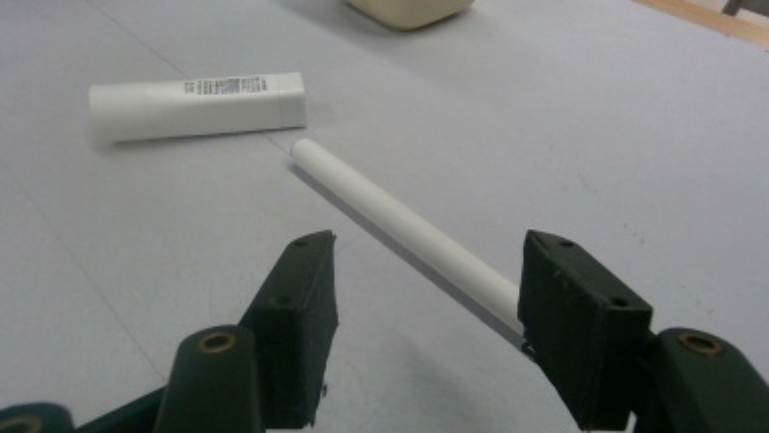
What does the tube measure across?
about 24mm
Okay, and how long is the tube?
about 88mm
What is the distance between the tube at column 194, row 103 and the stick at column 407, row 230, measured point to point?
about 108mm
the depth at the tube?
about 187mm
